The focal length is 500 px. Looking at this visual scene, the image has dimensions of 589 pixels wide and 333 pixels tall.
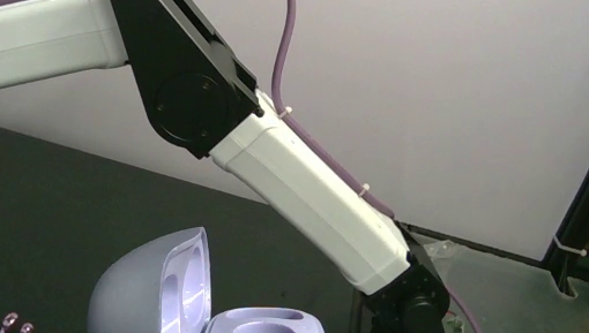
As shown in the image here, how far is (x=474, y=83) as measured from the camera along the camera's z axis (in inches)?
27.40

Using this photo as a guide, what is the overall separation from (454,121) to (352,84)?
0.499ft

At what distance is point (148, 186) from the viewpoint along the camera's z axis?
740 millimetres

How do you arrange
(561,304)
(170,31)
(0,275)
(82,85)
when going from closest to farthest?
(170,31)
(0,275)
(561,304)
(82,85)

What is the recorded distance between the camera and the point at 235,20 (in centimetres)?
70.9

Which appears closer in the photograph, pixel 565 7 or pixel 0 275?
pixel 0 275

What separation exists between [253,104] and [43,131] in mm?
622

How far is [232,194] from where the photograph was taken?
80.2cm

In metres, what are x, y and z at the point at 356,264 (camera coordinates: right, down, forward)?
(0.049, 0.078, 0.412)

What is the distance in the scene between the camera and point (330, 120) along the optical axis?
29.46 inches

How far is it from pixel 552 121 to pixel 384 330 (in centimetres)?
41.0

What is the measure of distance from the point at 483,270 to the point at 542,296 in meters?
0.080

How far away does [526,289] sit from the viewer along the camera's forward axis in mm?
721

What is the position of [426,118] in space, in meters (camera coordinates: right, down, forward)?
(0.187, -0.070, 0.725)

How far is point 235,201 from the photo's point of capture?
754 mm

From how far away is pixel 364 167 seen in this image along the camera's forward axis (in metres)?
0.771

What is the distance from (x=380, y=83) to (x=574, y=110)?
0.845ft

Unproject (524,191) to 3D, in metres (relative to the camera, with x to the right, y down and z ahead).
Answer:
(0.331, 0.035, 0.747)

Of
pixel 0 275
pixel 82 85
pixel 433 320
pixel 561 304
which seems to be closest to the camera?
pixel 433 320

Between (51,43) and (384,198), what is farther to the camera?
(384,198)

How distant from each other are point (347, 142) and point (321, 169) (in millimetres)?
384

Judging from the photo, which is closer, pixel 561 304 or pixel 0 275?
pixel 0 275

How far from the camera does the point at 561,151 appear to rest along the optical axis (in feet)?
2.345
